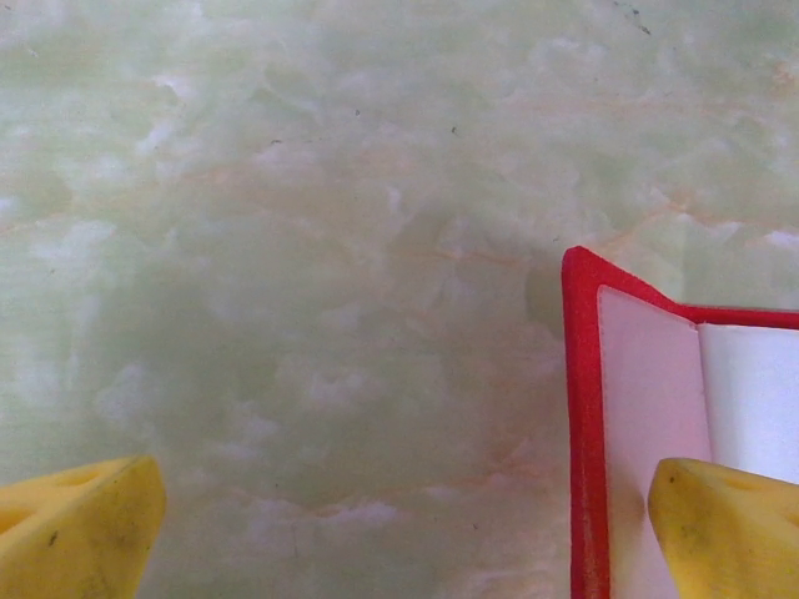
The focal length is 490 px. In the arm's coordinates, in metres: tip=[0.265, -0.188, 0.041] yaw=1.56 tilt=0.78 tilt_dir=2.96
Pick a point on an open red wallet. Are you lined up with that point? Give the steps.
Open red wallet: at (649, 426)
Spot straight below the gripper: (387, 446)
Gap right in the image ~ 0.053 m
Gap up in the image ~ 0.006 m
Image right, in the arm's axes = (cos(yaw), sin(yaw)) = (cos(1.56), sin(1.56)) = (0.011, 1.000)
Image up, in the arm's axes = (-sin(yaw), cos(yaw)) = (-1.000, 0.011)
Move = gap right * image right + gap up * image up = 0.053 * (0.011, 1.000) + 0.006 * (-1.000, 0.011) = (-0.005, 0.053) m
Goal = tip + move = (0.265, -0.188) + (-0.005, 0.053) = (0.260, -0.135) m
Length of the move = sqrt((-0.005)**2 + 0.053**2) = 0.053 m
Lined up (within 0.02 m)? 0.053 >= 0.02, so no
